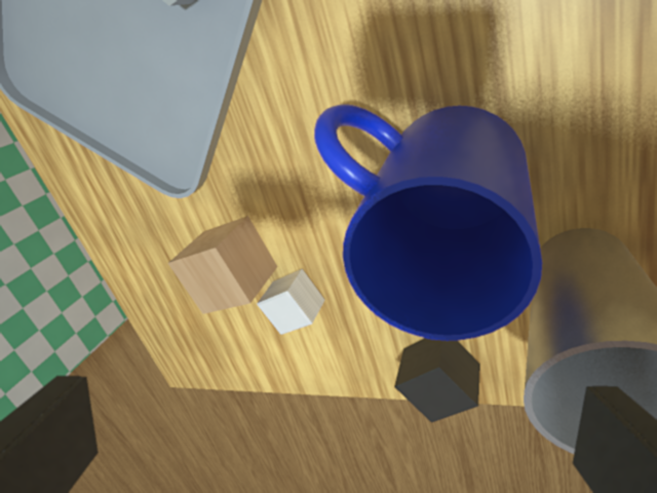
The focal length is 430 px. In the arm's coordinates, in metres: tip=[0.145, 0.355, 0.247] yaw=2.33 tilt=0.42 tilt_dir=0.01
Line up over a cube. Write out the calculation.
Cube: at (225, 266)
Going straight down, the gripper lands at: (431, 151)
Error right in the image ≈ -0.116 m
Error up in the image ≈ -0.076 m
Image right, in the arm's axes = (cos(yaw), sin(yaw)) = (cos(2.33), sin(2.33)) = (-0.688, 0.725)
Image up, in the arm's axes = (-sin(yaw), cos(yaw)) = (-0.725, -0.688)
Move = error right · image right + error up · image up = -0.116 · (-0.688, 0.725) + (-0.076) · (-0.725, -0.688) = (0.135, -0.032) m
Target = tip + move = (0.145, 0.355) + (0.135, -0.032) = (0.280, 0.323) m
Distance to move = √(0.135² + (-0.032)²) = 0.139 m
Lined up before the move (within 0.02 m)? 0.139 ≥ 0.02, so no
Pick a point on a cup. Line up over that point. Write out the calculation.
Cup: at (584, 317)
Going straight down, the gripper lands at: (431, 151)
Error right in the image ≈ 0.073 m
Error up in the image ≈ -0.032 m
Image right, in the arm's axes = (cos(yaw), sin(yaw)) = (cos(2.33), sin(2.33)) = (-0.688, 0.725)
Image up, in the arm's axes = (-sin(yaw), cos(yaw)) = (-0.725, -0.688)
Move = error right · image right + error up · image up = 0.073 · (-0.688, 0.725) + (-0.032) · (-0.725, -0.688) = (-0.027, 0.075) m
Target = tip + move = (0.145, 0.355) + (-0.027, 0.075) = (0.118, 0.430) m
Distance to move = √((-0.027)² + 0.075²) = 0.080 m
Lined up before the move (within 0.02 m)? 0.080 ≥ 0.02, so no
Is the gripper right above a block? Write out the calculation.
Block: at (292, 302)
Going straight down, the gripper lands at: (431, 151)
Error right in the image ≈ -0.078 m
Error up in the image ≈ -0.107 m
Image right, in the arm's axes = (cos(yaw), sin(yaw)) = (cos(2.33), sin(2.33)) = (-0.688, 0.725)
Image up, in the arm's axes = (-sin(yaw), cos(yaw)) = (-0.725, -0.688)
Move = error right · image right + error up · image up = -0.078 · (-0.688, 0.725) + (-0.107) · (-0.725, -0.688) = (0.131, 0.017) m
Target = tip + move = (0.145, 0.355) + (0.131, 0.017) = (0.276, 0.372) m
Distance to move = √(0.131² + 0.017²) = 0.132 m
Lined up (within 0.02 m)? 0.132 ≥ 0.02, so no
